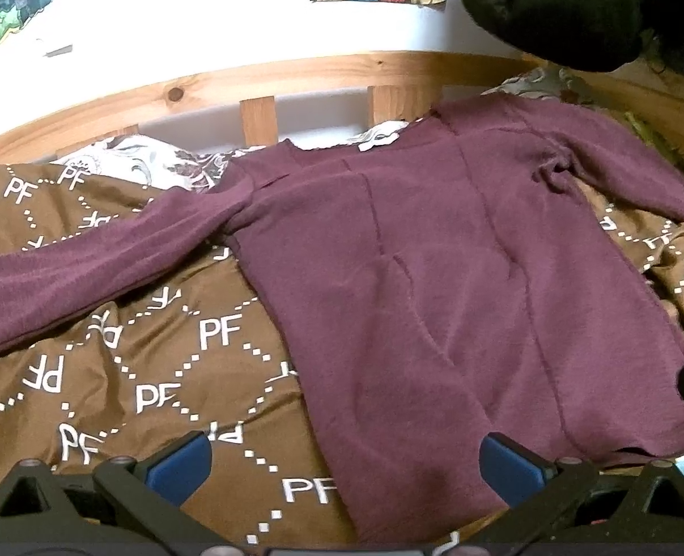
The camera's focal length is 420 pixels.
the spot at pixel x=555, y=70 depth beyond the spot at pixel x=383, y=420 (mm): 307
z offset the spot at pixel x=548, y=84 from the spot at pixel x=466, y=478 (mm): 329
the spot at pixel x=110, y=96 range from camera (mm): 459
